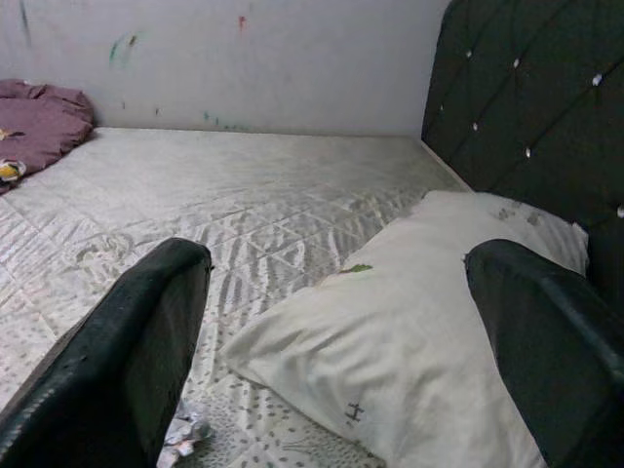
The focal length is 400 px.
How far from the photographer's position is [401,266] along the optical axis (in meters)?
0.53

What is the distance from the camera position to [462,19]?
4.040 ft

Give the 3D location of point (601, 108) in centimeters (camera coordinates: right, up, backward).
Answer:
(51.9, 22.0, -70.8)

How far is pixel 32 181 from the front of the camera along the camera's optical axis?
1059mm

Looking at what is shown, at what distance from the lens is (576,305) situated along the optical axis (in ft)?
0.22

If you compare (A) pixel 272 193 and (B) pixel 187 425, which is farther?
(A) pixel 272 193

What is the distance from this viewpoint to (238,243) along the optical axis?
0.84 meters

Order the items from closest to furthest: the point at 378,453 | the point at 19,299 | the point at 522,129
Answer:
the point at 378,453 < the point at 19,299 < the point at 522,129

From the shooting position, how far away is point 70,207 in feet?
3.10

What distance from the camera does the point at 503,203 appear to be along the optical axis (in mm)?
706

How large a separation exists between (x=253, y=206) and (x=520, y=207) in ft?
1.96

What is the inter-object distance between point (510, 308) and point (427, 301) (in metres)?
0.40

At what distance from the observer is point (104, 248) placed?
31.56 inches

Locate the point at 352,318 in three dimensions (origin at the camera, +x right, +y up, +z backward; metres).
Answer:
(0.047, -0.102, -0.464)

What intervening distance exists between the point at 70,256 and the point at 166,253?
2.676 feet

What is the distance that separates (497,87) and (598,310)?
3.717 feet

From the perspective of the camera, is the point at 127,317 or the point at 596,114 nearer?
the point at 127,317

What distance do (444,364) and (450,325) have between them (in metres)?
0.05

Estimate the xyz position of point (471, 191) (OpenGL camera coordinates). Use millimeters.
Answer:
(463, 115, -1149)

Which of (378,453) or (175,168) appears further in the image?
(175,168)

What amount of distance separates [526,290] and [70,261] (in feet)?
2.78

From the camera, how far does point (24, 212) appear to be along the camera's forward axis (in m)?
0.92

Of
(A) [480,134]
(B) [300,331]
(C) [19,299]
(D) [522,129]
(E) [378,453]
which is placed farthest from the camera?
(A) [480,134]
